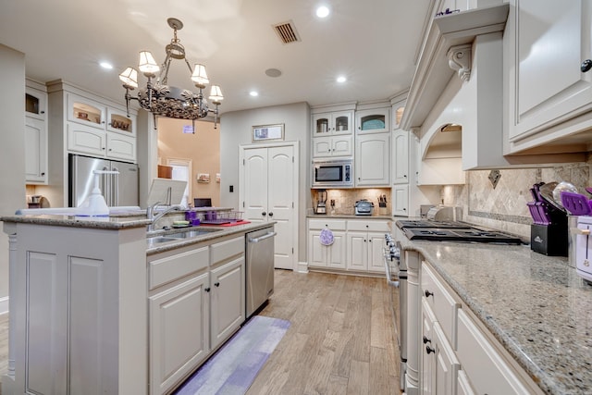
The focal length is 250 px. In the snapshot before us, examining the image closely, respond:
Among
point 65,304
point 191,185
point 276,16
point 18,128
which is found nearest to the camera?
point 65,304

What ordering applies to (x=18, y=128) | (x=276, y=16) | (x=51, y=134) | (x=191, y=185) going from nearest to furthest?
1. (x=276, y=16)
2. (x=18, y=128)
3. (x=51, y=134)
4. (x=191, y=185)

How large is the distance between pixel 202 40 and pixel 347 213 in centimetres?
321

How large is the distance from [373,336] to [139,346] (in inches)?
69.9

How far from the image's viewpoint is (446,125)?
1.69 metres

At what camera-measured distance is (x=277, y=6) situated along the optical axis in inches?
81.3

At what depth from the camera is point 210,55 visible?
279 cm

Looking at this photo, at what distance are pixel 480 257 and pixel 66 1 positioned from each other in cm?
336

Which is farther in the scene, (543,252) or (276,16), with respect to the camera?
(276,16)

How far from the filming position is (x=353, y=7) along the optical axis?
209 cm

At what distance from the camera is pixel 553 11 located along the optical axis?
0.82 metres

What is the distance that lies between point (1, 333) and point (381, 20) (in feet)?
14.2

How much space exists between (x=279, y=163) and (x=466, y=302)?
3.73m

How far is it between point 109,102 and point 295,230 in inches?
141

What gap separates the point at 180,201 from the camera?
2432 millimetres

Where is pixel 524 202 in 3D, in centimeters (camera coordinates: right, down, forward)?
(137, 3, 152)

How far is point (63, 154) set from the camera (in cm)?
341

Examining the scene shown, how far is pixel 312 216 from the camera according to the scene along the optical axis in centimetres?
409

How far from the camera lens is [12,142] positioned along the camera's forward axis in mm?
2680

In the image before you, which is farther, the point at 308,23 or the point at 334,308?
the point at 334,308

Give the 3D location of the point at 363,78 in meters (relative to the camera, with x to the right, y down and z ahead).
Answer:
(0.89, -1.56, 3.30)

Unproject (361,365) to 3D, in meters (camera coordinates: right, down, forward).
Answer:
(0.47, 1.20, 1.80)

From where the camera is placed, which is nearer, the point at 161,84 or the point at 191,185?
the point at 161,84
